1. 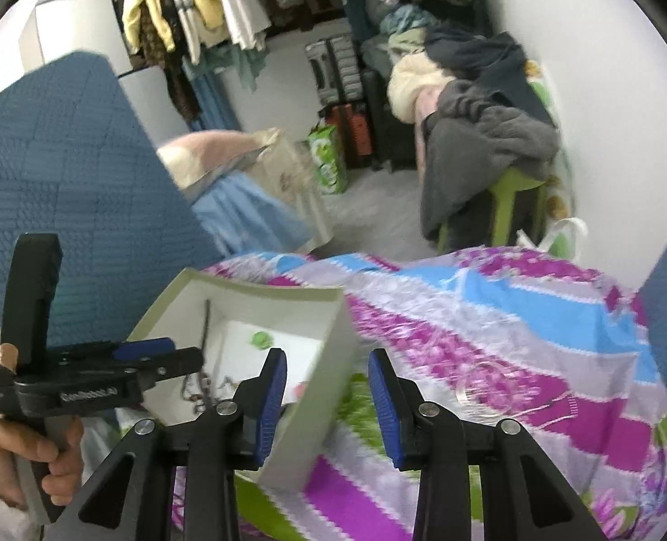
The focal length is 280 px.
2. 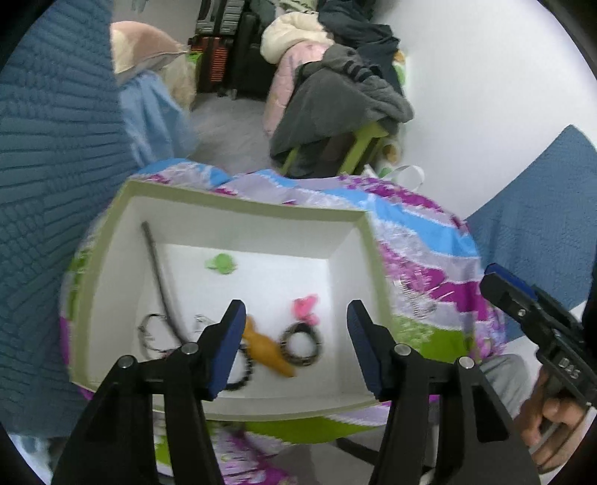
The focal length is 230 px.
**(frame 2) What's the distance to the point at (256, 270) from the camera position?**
0.27 meters

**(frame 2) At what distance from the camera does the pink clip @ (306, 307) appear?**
0.26 meters

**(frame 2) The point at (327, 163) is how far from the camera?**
1.10 meters

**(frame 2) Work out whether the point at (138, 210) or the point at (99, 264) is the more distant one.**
The point at (138, 210)

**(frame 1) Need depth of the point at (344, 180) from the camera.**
1.49 meters

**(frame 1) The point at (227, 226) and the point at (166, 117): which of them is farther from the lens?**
The point at (166, 117)

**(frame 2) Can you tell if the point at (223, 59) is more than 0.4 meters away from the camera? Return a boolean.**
True

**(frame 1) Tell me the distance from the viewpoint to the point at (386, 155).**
1.46 meters

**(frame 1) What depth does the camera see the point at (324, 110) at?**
1.39 meters

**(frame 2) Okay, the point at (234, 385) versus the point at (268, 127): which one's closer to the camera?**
The point at (234, 385)

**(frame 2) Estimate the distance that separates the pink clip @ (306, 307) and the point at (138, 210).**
0.21 meters

